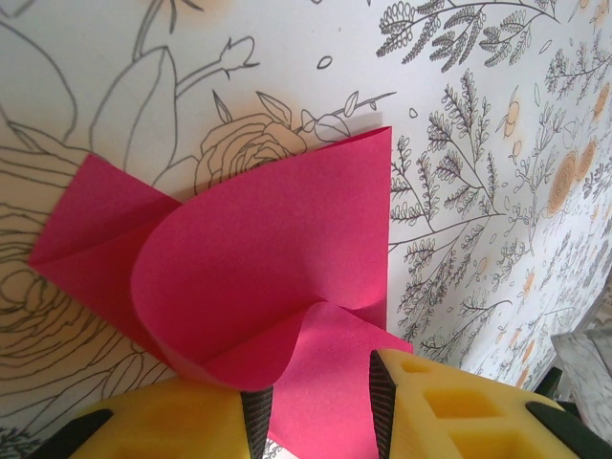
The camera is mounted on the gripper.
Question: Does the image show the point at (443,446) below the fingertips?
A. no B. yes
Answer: B. yes

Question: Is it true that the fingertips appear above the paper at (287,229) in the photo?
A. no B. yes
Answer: A. no

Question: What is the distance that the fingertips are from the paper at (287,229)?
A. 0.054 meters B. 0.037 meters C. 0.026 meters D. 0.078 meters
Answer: B. 0.037 meters

